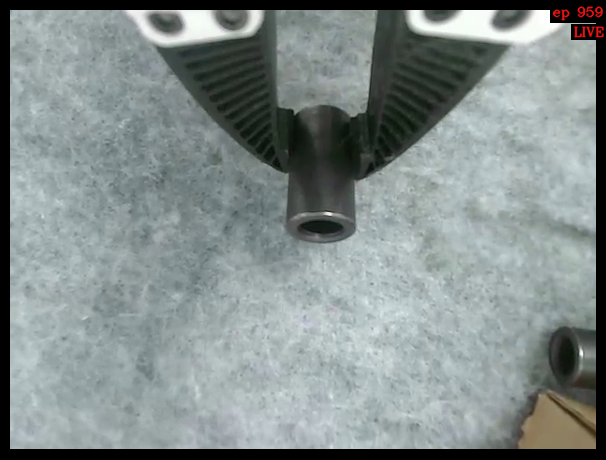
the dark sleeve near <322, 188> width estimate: 0.018 m
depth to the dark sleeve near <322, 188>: 0.112 m
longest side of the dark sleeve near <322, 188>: 0.041 m
